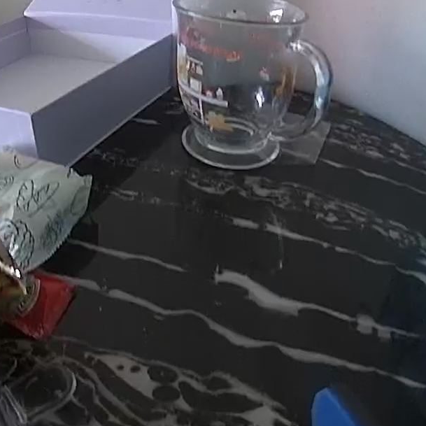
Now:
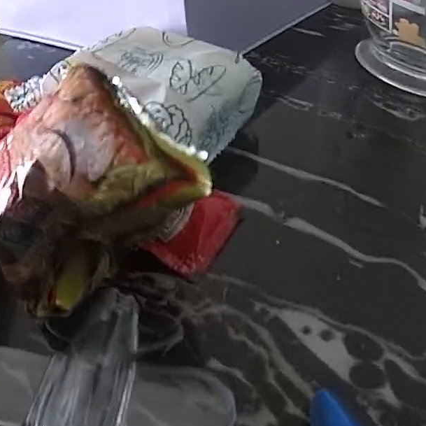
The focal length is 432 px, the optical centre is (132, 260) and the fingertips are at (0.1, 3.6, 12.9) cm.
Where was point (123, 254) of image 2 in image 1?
out of view
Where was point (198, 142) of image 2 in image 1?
[40, 242]
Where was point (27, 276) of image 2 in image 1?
out of view
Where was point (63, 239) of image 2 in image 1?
out of view
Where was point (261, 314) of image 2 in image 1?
[89, 359]
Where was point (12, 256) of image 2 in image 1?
out of view
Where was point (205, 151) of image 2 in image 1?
[47, 248]
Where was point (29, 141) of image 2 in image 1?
out of view
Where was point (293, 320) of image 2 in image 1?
[111, 361]
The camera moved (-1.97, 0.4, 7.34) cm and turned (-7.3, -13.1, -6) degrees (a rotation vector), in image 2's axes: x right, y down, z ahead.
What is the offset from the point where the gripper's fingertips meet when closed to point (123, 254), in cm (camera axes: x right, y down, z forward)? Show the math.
In image 1: out of view, so can't triangulate
Estimated depth ≈ 14.8 cm
Right of the camera = (x − centre x) × depth ÷ focal length = (123 − 132) × 14.8 ÷ 432 = -0.3 cm
Down from the camera = (y − centre y) × depth ÷ focal length = (254 − 260) × 14.8 ÷ 432 = -0.2 cm
Offset = (right, down, depth) − fingertips = (-0.3, -0.2, 14.8) − (0.1, 3.6, 12.9) = (-0.4, -3.8, 1.9) cm
Between the fingers? no
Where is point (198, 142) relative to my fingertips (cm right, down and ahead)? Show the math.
In image 1: (40, 242)
Lens distortion: too large to triangulate
Estimated depth ≈ 16.1 cm
Right of the camera ≈ 2.5 cm
Down from the camera ≈ -4.6 cm
Offset = (right, down, depth) − fingertips = (2.5, -4.6, 16.1) − (0.1, 3.6, 12.9) = (2.4, -8.2, 3.2) cm
Between the fingers? no
